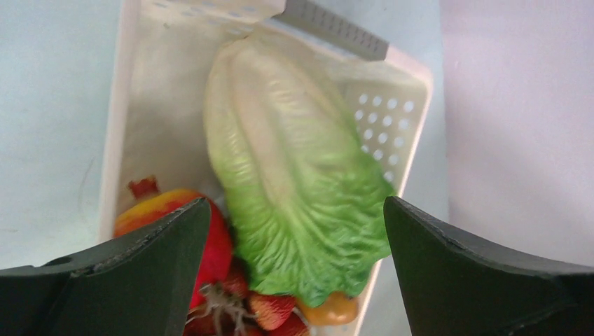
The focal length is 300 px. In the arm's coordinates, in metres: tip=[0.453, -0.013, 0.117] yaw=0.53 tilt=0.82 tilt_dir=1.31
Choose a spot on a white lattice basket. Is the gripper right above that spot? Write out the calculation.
White lattice basket: at (184, 28)
Going straight down, the gripper lands at: (275, 194)
Gap right in the image ≈ -0.011 m
Gap up in the image ≈ 0.090 m
Image right, in the arm's axes = (cos(yaw), sin(yaw)) = (cos(0.53), sin(0.53)) = (0.863, 0.506)
Image up, in the arm's axes = (-sin(yaw), cos(yaw)) = (-0.506, 0.863)
Move = gap right * image right + gap up * image up = -0.011 * (0.863, 0.506) + 0.090 * (-0.506, 0.863) = (-0.055, 0.072) m
New position = tip + move = (0.453, -0.013) + (-0.055, 0.072) = (0.398, 0.059) m
Length of the move = sqrt((-0.055)^2 + 0.072^2) = 0.091 m
Lined up (within 0.02 m)? 0.091 >= 0.02, so no
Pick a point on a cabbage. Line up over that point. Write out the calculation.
Cabbage: at (308, 189)
Going straight down, the gripper lands at: (275, 194)
Gap right in the image ≈ 0.020 m
Gap up in the image ≈ 0.000 m
Image right, in the arm's axes = (cos(yaw), sin(yaw)) = (cos(0.53), sin(0.53)) = (0.863, 0.506)
Image up, in the arm's axes = (-sin(yaw), cos(yaw)) = (-0.506, 0.863)
Move = gap right * image right + gap up * image up = 0.020 * (0.863, 0.506) + 0.000 * (-0.506, 0.863) = (0.017, 0.010) m
New position = tip + move = (0.453, -0.013) + (0.017, 0.010) = (0.470, -0.003) m
Length of the move = sqrt(0.017^2 + 0.010^2) = 0.01972 m
Lined up before the move (within 0.02 m)? 0.01972 < 0.02, so yes
